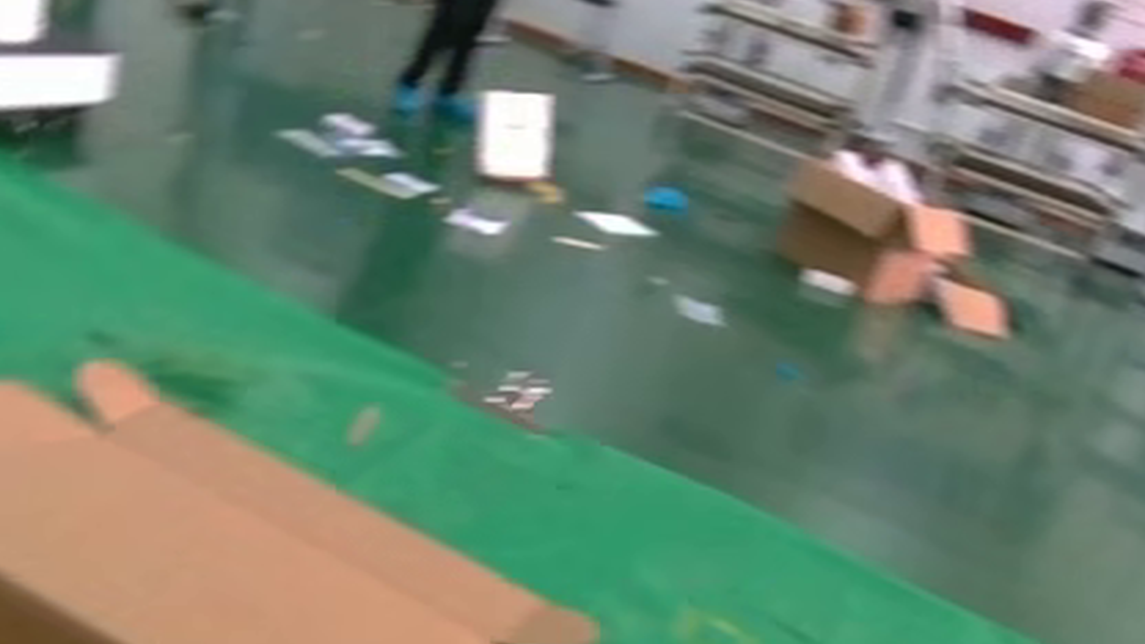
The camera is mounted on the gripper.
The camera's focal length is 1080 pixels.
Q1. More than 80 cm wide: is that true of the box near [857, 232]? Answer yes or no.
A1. No

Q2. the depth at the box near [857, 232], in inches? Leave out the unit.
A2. 150.4

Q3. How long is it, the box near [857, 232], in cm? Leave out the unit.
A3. 57.5

